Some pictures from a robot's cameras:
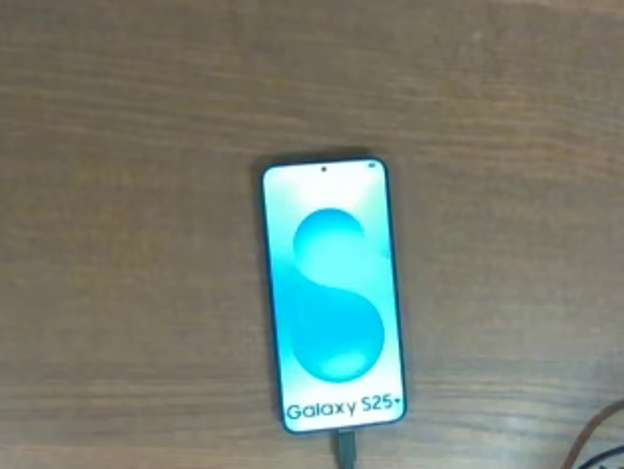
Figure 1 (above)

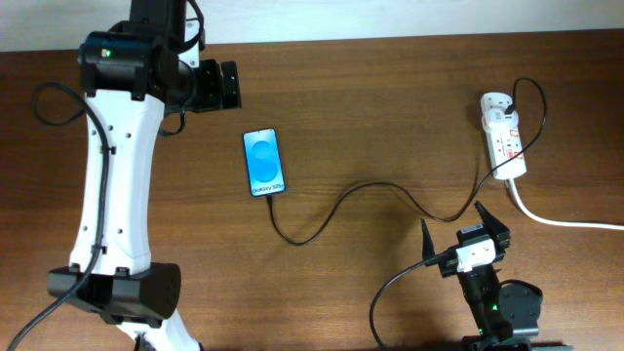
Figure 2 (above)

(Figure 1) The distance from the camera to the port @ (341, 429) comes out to 385 mm.
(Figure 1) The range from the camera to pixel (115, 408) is 369 mm.
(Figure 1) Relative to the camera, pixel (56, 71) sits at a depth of 371 mm.
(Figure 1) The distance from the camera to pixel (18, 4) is 370 mm.
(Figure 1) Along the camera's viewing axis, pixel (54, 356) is 365 mm out.
